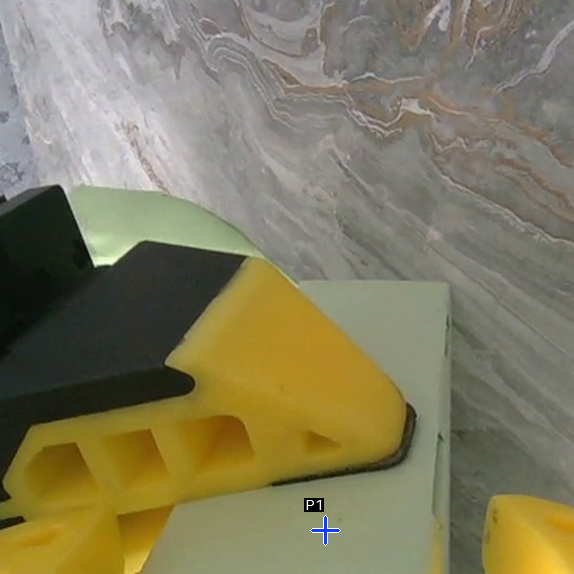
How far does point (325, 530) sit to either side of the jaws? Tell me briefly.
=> Roughly 0.3 cm to the right.
